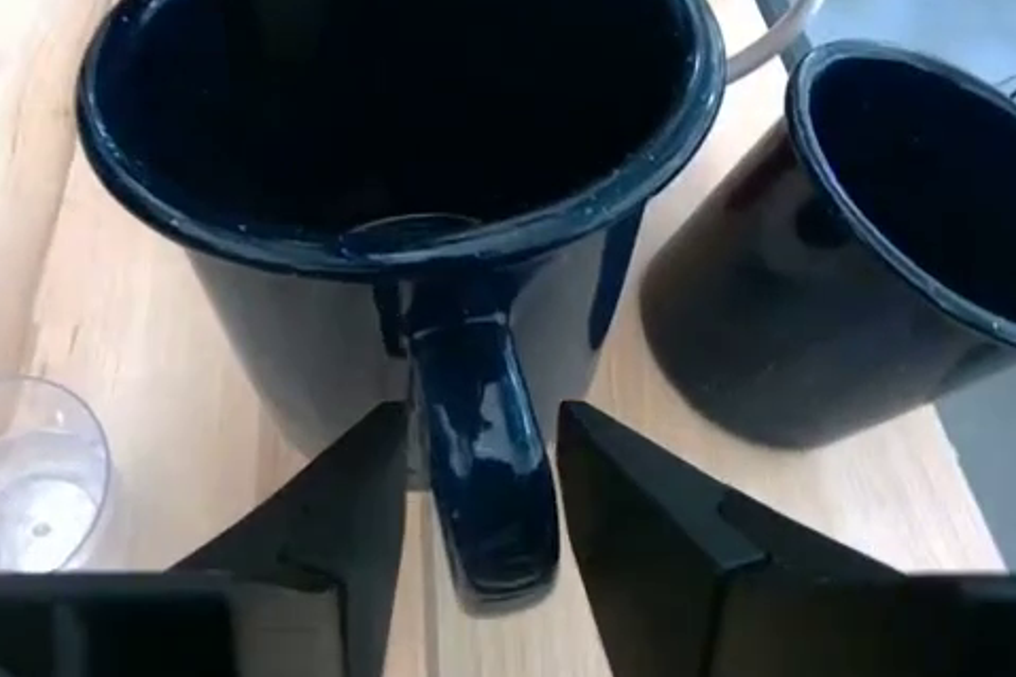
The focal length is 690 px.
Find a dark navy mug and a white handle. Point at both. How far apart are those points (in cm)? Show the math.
Dark navy mug: pixel (397, 122), depth ≈ 17.1 cm
White handle: pixel (787, 28), depth ≈ 21.3 cm
Offset in the image plane ≈ 12.6 cm
Depth offset = 21.3 − 17.1 = 4.2 cm
Total distance = √(offset in the image plane² + depth offset²) = √(12.6² + 4.2²) = 13.3 cm
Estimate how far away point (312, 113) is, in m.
0.163
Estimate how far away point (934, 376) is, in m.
0.175
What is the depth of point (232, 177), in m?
0.155
